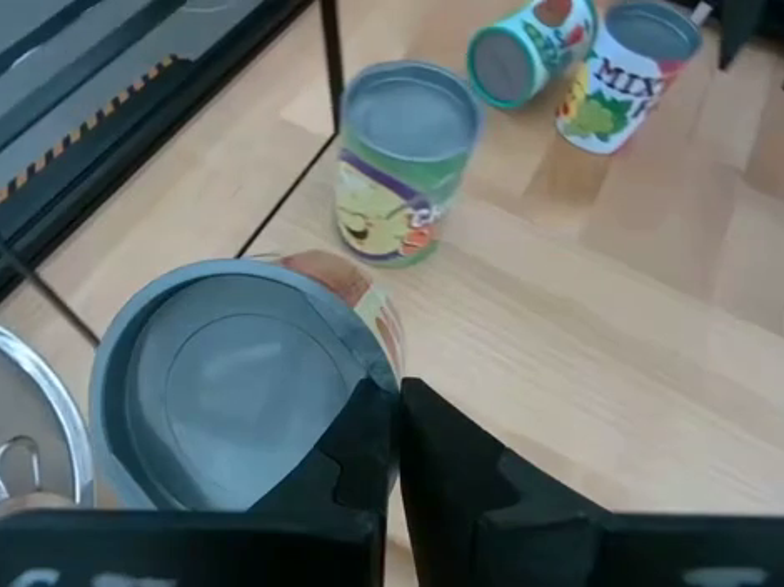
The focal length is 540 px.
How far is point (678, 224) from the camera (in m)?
0.386
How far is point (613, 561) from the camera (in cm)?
3.6
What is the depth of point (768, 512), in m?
0.247
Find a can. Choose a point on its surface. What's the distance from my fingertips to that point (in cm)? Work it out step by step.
Where the fingertips would meet: pixel (388, 401), depth ≈ 11.0 cm
Can: pixel (646, 44), depth ≈ 34.7 cm
Ahead = object depth - fingertip depth = 34.7 - 11.0 = 23.7 cm
Right of the fingertips ≈ 19.0 cm
Down from the fingertips ≈ -18.9 cm
Straight-line distance = √(ahead² + right² + down²) = √(23.7² + 19.0² + (-18.9)²) = 35.8 cm
